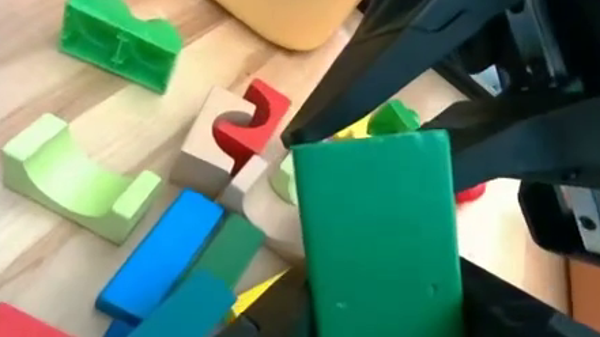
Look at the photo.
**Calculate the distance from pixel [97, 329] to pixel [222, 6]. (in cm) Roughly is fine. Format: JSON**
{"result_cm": 27}

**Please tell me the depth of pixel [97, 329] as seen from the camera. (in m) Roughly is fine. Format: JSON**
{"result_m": 0.20}

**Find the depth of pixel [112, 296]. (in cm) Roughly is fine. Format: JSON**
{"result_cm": 19}

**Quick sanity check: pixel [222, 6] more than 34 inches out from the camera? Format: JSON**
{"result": false}

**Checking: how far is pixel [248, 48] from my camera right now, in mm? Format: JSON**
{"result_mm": 367}

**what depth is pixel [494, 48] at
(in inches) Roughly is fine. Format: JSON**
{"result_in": 6}

